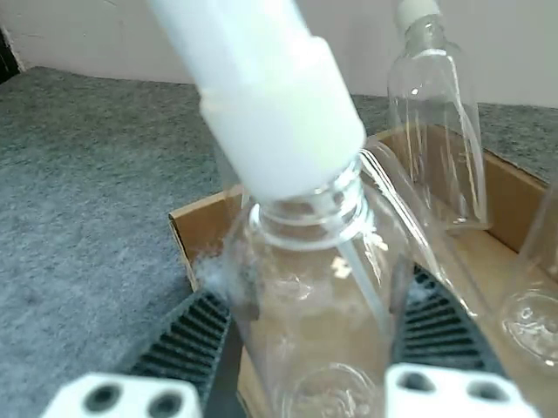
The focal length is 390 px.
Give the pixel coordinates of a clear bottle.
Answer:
(306,287)

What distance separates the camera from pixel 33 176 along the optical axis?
11.31 inches

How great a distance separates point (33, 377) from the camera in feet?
0.555

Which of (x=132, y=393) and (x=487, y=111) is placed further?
(x=487, y=111)

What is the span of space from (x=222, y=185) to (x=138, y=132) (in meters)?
0.110

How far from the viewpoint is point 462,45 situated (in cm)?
29.6

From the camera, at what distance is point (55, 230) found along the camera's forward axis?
24.0cm

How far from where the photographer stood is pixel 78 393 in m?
0.072

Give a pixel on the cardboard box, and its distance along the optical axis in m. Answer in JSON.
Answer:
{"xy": [196, 236], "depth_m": 0.185}

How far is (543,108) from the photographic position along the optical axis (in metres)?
0.301

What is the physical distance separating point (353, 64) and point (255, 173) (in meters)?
0.298

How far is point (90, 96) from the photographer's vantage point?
385 millimetres

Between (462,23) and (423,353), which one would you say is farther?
(462,23)

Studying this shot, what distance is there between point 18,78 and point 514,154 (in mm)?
483

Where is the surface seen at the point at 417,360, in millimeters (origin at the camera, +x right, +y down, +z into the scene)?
(27, 29, 77)

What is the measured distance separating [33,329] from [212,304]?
0.446 ft

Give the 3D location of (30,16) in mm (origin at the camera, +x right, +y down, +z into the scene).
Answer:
(-254, -197, 401)

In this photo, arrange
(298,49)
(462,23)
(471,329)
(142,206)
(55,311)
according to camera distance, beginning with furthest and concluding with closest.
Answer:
(462,23)
(142,206)
(55,311)
(471,329)
(298,49)

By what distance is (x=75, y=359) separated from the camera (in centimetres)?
17.4
